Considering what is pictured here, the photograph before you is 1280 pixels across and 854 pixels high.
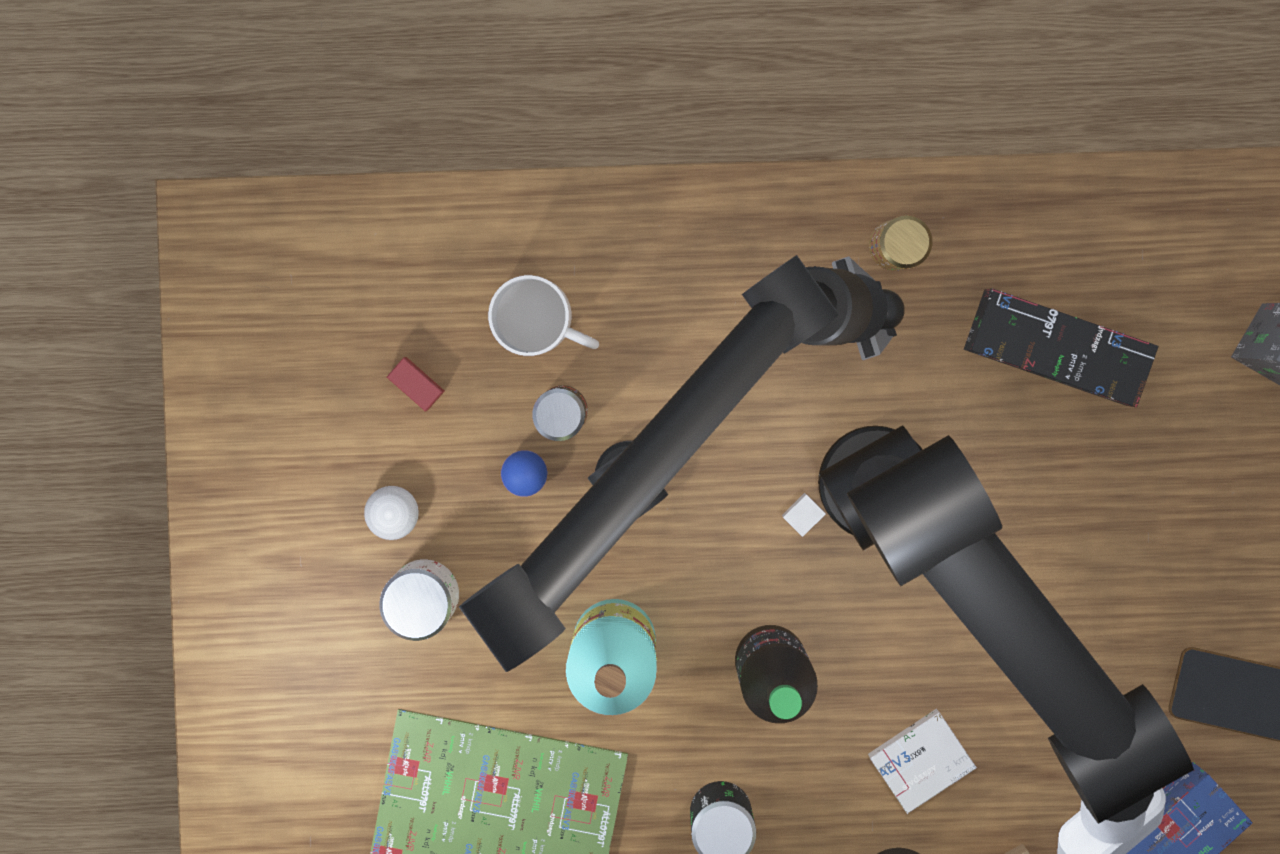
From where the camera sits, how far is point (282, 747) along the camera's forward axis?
8.839ft

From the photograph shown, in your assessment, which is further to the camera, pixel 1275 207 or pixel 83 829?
pixel 83 829

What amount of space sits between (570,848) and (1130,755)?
68.2cm

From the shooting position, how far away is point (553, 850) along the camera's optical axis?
2.688 m

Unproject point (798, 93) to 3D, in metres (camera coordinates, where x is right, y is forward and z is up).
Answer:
(0.215, 3.419, 0.452)

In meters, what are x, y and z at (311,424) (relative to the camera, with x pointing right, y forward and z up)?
(-0.349, 2.679, 0.003)

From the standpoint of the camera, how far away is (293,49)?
341.9 cm

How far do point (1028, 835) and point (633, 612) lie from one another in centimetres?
49.6

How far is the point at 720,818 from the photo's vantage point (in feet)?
8.441

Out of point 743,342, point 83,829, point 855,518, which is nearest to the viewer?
point 743,342

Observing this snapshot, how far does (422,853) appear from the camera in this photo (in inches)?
105.84

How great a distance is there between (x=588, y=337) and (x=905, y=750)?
1.808 feet

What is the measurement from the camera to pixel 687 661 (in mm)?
2689

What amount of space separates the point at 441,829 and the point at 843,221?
0.775 metres

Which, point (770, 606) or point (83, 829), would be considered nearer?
point (770, 606)

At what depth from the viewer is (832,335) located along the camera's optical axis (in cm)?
213.9

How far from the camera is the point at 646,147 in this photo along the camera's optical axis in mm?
3423
